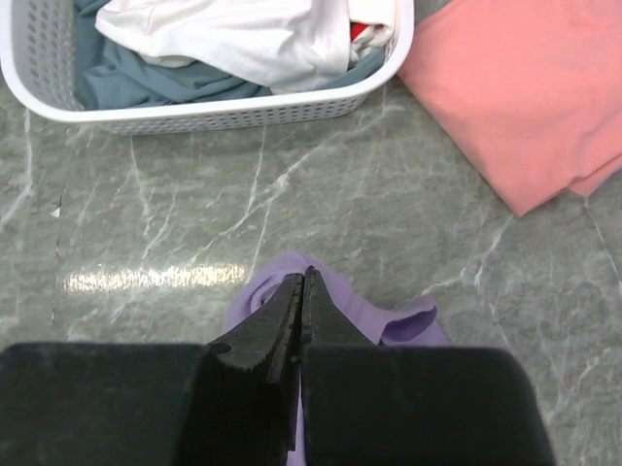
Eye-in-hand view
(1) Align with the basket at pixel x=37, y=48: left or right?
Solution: Left.
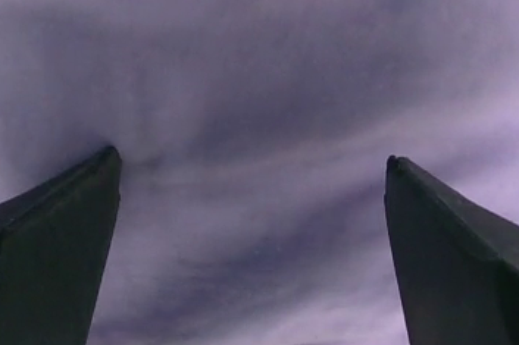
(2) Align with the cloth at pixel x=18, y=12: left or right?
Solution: Left.
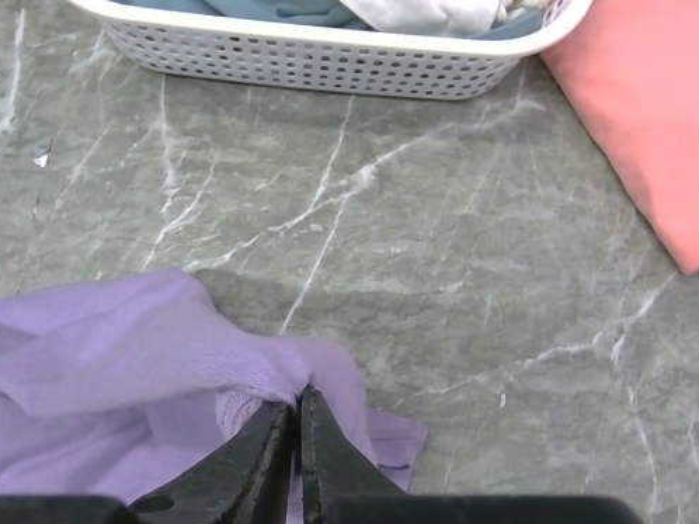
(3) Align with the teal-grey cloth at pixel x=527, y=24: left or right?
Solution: Right.
